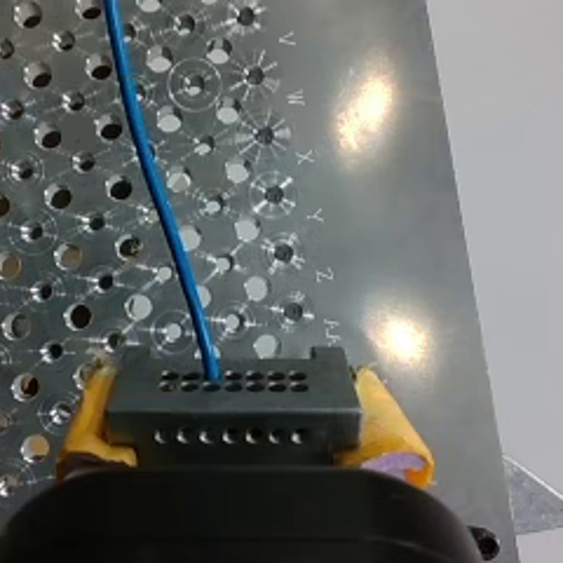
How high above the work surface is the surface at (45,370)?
Approximately 0.0 cm

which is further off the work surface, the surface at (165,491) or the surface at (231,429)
The surface at (165,491)

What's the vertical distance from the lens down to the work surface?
Approximately 23.2 cm

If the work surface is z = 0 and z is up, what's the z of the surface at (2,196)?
Approximately 0.0 cm

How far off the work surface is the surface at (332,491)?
Approximately 14.8 cm

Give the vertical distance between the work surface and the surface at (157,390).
Approximately 11.1 cm

